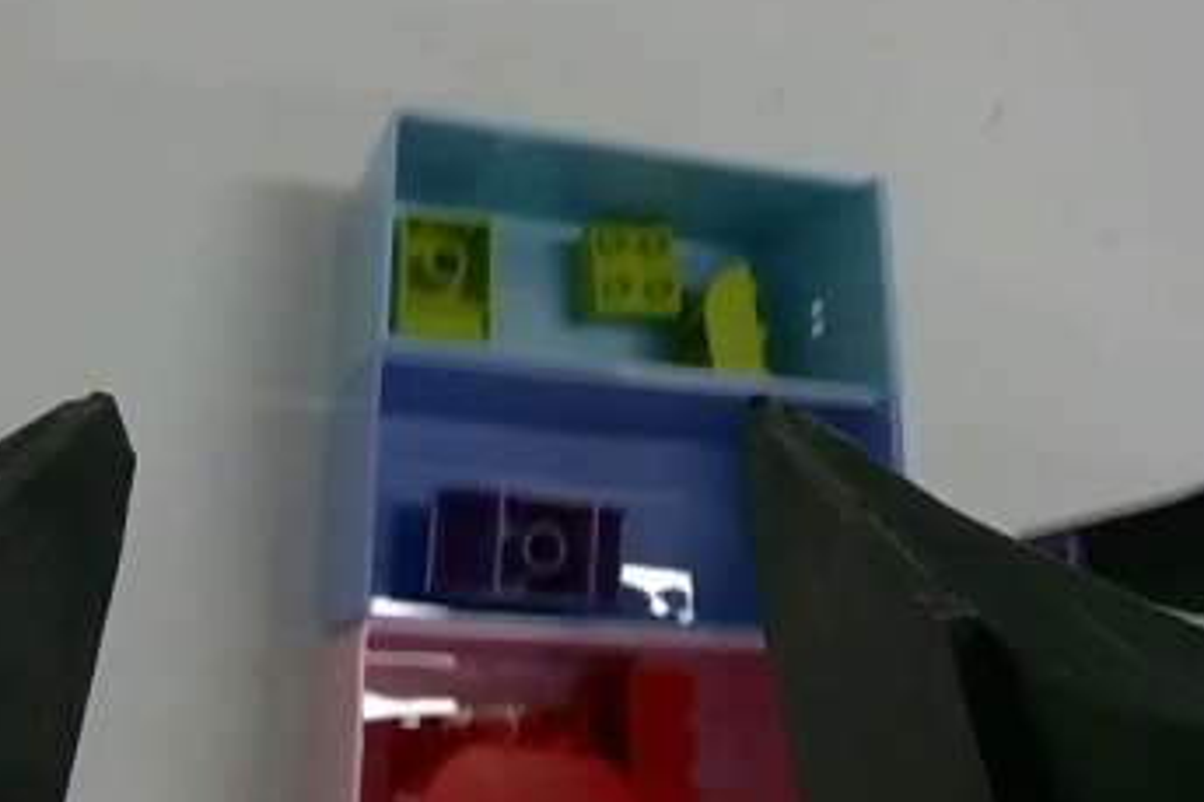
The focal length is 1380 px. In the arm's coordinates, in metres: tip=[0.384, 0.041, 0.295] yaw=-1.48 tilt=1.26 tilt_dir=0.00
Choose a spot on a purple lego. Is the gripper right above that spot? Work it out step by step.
Purple lego: pixel (502, 551)
Where the gripper would land: (193, 667)
Offset right in the image ≈ 0.086 m
Offset up in the image ≈ 0.032 m
Image right, in the arm's axes = (cos(yaw), sin(yaw)) = (cos(-1.48), sin(-1.48)) = (0.091, -0.996)
Image up, in the arm's axes = (-sin(yaw), cos(yaw)) = (0.996, 0.091)
Move = offset right * image right + offset up * image up = 0.086 * (0.091, -0.996) + 0.032 * (0.996, 0.091) = (0.040, -0.083) m
Goal = tip + move = (0.384, 0.041) + (0.040, -0.083) = (0.424, -0.042) m
Distance to move = sqrt(0.040^2 + (-0.083)^2) = 0.092 m
Lined up (within 0.02 m)? 0.092 >= 0.02, so no
